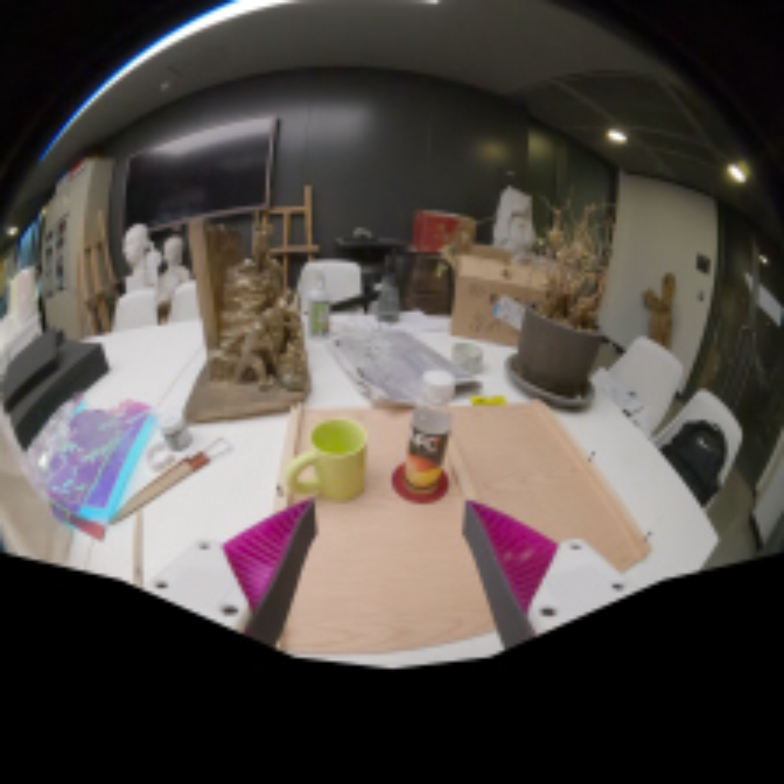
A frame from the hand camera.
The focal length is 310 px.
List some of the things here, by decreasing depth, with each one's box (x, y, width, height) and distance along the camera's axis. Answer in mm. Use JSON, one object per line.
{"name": "cardboard box", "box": [413, 210, 63, 42], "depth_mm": 1985}
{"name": "white chair", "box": [298, 259, 66, 53], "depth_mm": 1733}
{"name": "white chair", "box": [168, 280, 32, 42], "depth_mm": 1325}
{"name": "cardboard box", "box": [452, 245, 94, 101], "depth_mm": 906}
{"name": "bottle with white cap", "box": [308, 273, 21, 63], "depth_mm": 835}
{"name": "brown plant pot", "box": [518, 308, 84, 91], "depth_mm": 644}
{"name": "brown sculpture", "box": [189, 220, 123, 200], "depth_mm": 576}
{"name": "red round coaster", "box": [392, 462, 56, 42], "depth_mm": 456}
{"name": "green mug", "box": [284, 420, 84, 80], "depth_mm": 454}
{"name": "wooden-handled tool", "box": [112, 438, 119, 84], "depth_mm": 420}
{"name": "bottle with white cap", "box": [406, 371, 49, 123], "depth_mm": 389}
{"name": "wooden drawing board", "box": [280, 402, 368, 252], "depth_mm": 330}

